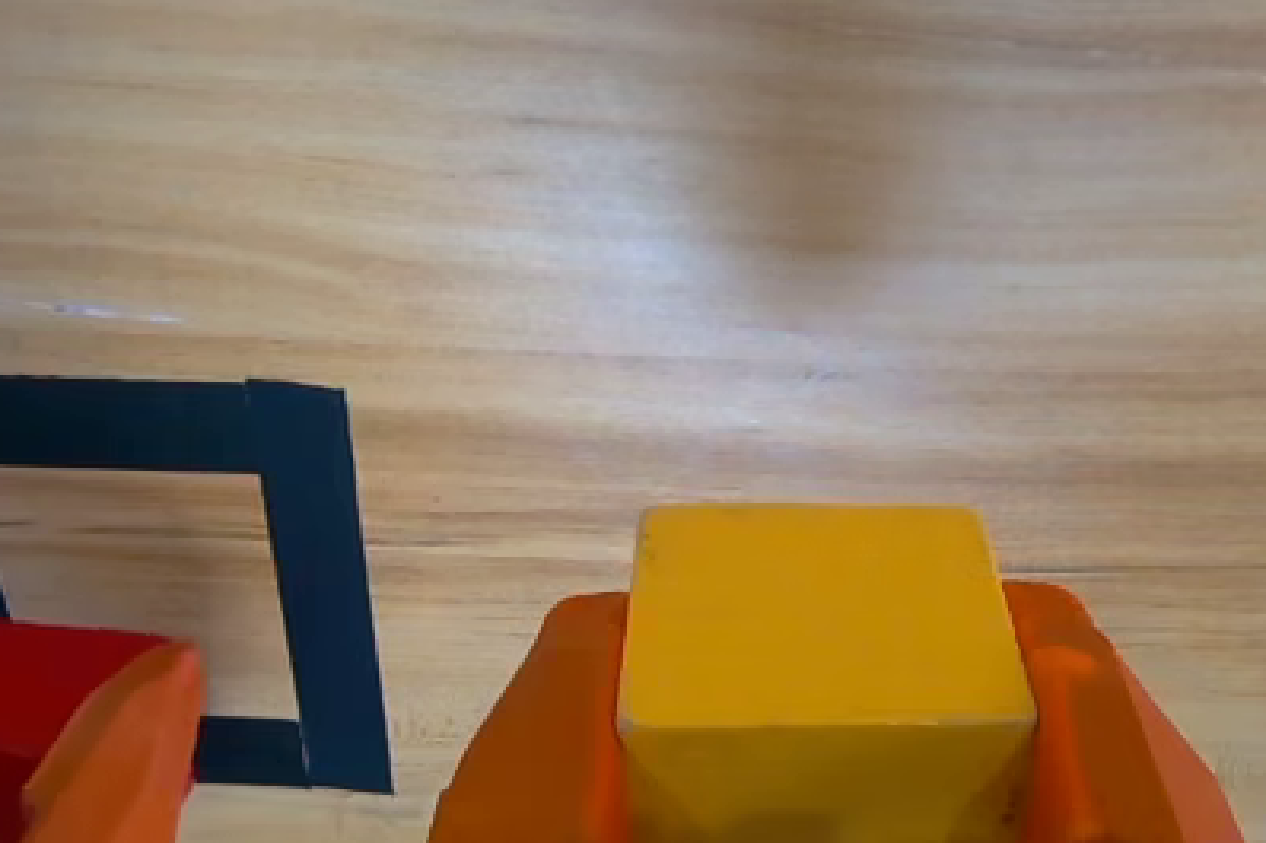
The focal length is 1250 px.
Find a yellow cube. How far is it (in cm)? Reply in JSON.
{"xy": [828, 710], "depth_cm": 11.7}
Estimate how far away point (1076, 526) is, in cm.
25.6
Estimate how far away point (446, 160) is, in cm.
22.3
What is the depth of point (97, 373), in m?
0.245
